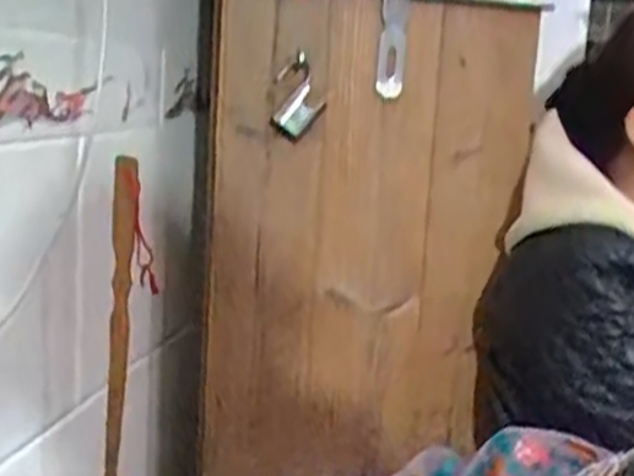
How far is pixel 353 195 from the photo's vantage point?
1.075 metres

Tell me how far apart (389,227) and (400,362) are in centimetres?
18.4

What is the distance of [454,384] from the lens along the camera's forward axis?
1166mm

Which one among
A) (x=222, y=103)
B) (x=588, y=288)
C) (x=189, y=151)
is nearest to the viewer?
(x=588, y=288)

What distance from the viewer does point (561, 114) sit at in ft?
3.571

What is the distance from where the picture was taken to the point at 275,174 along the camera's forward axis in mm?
1087

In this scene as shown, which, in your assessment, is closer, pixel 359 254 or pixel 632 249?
pixel 632 249

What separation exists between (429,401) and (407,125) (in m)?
0.370

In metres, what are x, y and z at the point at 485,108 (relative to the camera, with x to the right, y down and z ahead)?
(0.207, -0.159, 1.086)

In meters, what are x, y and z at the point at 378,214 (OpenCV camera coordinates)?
(0.076, -0.030, 1.085)

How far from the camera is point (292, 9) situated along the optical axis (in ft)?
3.348

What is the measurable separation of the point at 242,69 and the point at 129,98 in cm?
13.6

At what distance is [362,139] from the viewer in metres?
1.054

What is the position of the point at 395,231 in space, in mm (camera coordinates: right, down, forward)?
(98, -8, 1094)

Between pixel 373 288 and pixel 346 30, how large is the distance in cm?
32.1

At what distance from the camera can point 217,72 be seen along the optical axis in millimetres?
1034

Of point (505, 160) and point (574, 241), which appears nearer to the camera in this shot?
point (574, 241)

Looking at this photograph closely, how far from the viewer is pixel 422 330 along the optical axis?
114.2 centimetres

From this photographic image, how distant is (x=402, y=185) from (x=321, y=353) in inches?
9.49

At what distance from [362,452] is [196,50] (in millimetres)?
589

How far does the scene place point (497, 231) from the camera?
1.117 metres

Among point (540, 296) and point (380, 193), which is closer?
point (540, 296)

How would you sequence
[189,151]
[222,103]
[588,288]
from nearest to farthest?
1. [588,288]
2. [222,103]
3. [189,151]
